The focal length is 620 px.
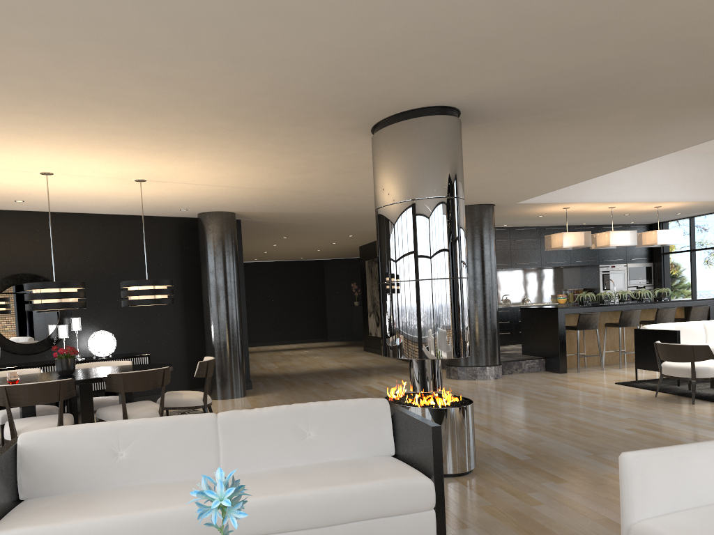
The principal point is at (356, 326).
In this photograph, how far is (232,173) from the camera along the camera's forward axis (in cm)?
636

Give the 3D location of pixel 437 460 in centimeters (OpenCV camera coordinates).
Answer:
(38, 64, 292)

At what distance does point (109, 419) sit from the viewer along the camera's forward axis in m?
5.80

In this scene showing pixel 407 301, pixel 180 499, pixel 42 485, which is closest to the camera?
pixel 180 499

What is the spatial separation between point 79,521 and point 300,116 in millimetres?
3184

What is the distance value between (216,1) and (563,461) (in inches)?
158

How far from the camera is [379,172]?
15.8ft

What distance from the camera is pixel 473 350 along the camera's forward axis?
380 inches

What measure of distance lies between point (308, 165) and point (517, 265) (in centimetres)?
792

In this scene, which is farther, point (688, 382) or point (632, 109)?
point (688, 382)

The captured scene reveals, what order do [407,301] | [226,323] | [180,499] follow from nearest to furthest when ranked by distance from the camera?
[180,499] < [407,301] < [226,323]

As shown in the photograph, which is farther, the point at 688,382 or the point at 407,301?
the point at 688,382

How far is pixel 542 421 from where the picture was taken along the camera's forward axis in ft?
21.0

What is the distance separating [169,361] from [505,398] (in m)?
4.86

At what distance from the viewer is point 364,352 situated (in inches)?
614

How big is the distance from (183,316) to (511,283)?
764 centimetres

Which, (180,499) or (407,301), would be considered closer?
(180,499)

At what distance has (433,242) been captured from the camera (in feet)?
14.8

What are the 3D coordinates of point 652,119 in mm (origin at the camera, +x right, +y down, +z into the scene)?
(2465, -1726, 5127)

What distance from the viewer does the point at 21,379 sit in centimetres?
587

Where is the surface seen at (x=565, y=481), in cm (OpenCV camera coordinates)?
(149, 110, 438)

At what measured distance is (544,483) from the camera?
4.34 m

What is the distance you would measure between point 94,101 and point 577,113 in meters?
3.54
